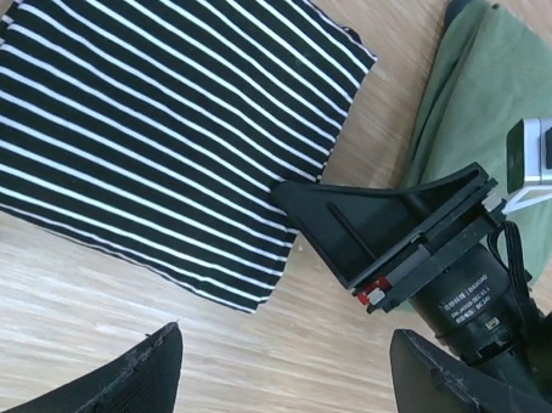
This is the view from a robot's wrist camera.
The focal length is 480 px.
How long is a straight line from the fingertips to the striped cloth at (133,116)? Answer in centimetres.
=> ~15 centimetres.
